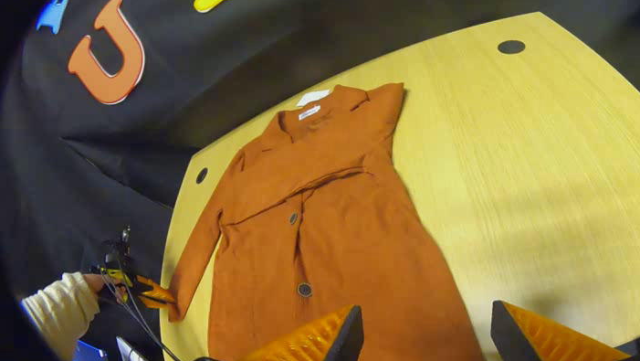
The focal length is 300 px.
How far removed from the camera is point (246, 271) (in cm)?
48.0

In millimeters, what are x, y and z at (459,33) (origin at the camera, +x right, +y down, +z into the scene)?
(284, -388, 534)

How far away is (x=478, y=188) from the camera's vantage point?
317 millimetres

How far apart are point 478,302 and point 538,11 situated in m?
0.692

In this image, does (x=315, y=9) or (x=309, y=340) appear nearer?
(x=309, y=340)

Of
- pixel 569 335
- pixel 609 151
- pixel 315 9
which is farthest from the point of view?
pixel 315 9

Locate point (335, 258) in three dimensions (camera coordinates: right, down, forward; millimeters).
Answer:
(17, 115, 378)

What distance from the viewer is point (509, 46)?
1.387ft

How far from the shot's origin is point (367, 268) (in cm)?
34.2

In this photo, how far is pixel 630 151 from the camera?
199 mm

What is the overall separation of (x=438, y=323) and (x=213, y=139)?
873 millimetres

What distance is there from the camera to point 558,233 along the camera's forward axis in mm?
225

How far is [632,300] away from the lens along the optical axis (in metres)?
0.134

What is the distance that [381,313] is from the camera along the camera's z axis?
29.9 centimetres

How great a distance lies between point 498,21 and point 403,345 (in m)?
0.730

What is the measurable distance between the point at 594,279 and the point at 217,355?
58.4 cm

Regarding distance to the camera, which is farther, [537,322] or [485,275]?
[485,275]

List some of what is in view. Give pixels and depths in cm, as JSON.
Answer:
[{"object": "yellow wooden table", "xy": [587, 197], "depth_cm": 21.9}, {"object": "orange ribbed garment", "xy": [331, 234], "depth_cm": 40.0}]
